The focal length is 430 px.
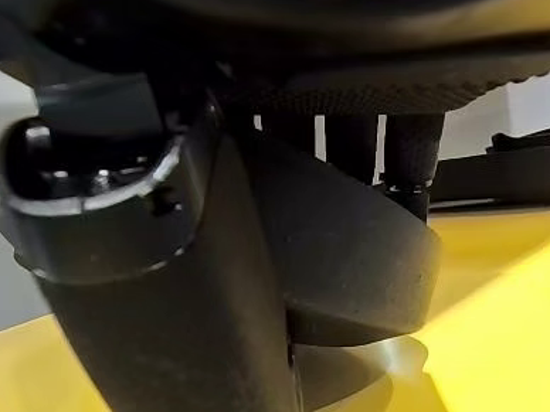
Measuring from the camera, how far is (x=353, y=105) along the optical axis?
0.217 feet

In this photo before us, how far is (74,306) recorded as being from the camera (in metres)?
0.059

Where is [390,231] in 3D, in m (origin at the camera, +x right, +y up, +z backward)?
(0.025, -0.006, -0.090)

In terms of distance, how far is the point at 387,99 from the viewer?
0.206ft

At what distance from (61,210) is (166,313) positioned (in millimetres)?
19

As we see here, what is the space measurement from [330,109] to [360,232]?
0.091 feet

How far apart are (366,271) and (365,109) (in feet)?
0.114

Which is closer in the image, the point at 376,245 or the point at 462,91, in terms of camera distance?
the point at 462,91

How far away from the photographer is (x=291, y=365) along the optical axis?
79 mm

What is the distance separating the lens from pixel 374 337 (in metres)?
0.095

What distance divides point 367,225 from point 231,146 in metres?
0.036

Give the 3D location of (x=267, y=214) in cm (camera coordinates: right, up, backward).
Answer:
(-0.1, -0.1, -7.2)

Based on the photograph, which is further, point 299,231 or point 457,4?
point 299,231

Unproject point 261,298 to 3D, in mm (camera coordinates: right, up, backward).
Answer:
(-2, -14, -66)

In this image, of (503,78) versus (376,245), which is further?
(376,245)

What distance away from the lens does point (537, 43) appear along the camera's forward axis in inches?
1.90

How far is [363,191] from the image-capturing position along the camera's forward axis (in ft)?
0.281

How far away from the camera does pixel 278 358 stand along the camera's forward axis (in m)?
0.071

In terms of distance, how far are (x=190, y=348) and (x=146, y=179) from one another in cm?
2.5

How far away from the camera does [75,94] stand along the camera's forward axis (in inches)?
2.38

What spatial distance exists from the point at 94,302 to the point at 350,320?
0.164ft
